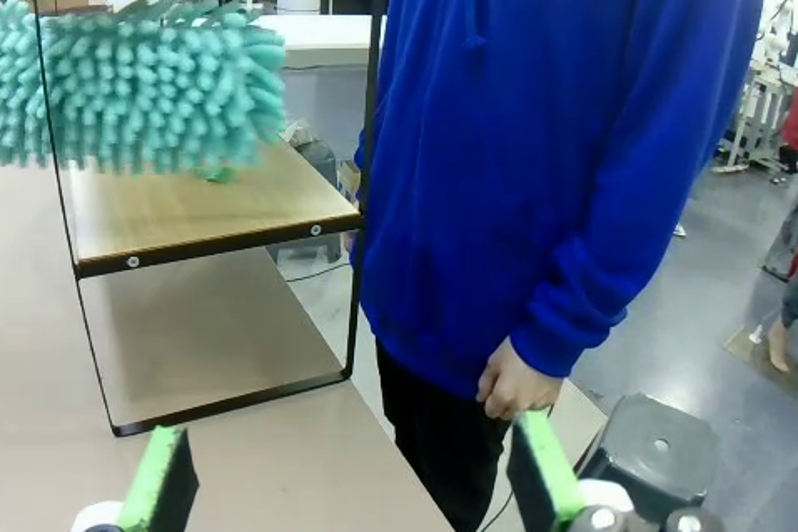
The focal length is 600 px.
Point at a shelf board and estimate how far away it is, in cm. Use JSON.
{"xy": [146, 217], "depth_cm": 41.7}
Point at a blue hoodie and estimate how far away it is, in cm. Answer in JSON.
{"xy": [576, 5], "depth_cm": 41.9}
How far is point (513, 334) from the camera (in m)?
0.58
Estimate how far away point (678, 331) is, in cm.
198.7
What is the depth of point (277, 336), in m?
0.57
